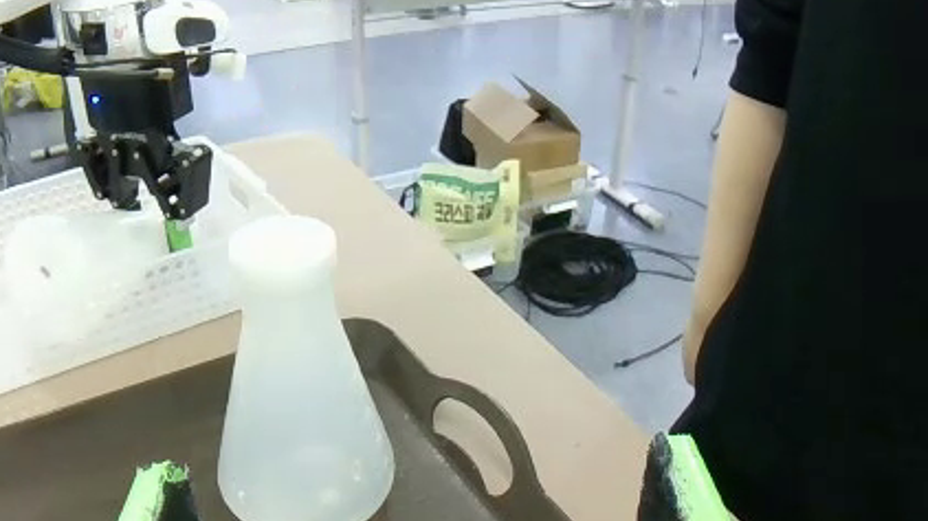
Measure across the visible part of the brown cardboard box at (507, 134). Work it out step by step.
Physical span ≈ 26.8 cm
Opposite edges: (475, 149), (561, 110)
Apparent span = √((561 - 475)² + (149 - 110)²) = 94 px
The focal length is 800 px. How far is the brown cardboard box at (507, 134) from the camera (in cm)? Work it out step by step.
Distance from the camera = focal length · physical span / apparent span = 800 · 26.8 / 94 = 228.1 cm
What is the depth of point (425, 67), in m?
3.923
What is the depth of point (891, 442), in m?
0.412
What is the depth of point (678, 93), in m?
3.477
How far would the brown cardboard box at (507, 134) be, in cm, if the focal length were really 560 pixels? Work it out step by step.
Distance from the camera = focal length · physical span / apparent span = 560 · 26.8 / 94 = 159.7 cm
